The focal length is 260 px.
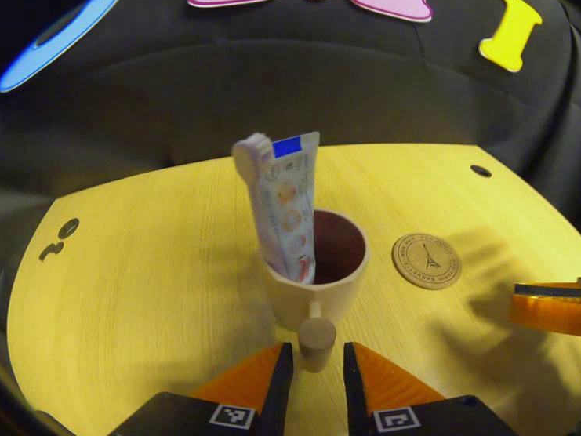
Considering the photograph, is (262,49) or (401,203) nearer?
(262,49)

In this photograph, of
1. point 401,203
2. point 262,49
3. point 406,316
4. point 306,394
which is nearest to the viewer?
point 306,394

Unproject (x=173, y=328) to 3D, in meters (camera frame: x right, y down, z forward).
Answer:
(-0.120, 0.120, 0.208)

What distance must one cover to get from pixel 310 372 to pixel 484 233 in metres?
0.33

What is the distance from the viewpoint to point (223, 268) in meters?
0.27

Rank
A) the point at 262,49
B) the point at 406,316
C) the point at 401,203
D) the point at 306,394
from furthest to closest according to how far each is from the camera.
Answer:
the point at 401,203 → the point at 262,49 → the point at 406,316 → the point at 306,394

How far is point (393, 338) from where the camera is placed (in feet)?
0.63

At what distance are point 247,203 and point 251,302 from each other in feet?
0.55

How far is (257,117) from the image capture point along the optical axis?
37.9cm

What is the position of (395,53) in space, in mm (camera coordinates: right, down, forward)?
(154, -307, 296)

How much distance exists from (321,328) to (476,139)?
0.69 metres

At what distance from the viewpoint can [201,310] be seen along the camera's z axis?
0.741 ft

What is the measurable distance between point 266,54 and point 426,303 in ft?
1.35

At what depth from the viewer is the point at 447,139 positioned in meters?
0.51

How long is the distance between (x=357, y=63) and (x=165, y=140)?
0.34m

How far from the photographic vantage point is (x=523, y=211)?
1.113 feet

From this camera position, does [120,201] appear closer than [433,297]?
No

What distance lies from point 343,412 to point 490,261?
11.09 inches

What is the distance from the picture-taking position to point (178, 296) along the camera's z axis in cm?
23.8

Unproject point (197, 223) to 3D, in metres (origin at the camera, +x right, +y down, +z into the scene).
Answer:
(-0.126, 0.006, 0.324)

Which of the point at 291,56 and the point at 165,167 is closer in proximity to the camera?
the point at 291,56

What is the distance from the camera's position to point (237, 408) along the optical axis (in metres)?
0.06

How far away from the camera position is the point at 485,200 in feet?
1.18
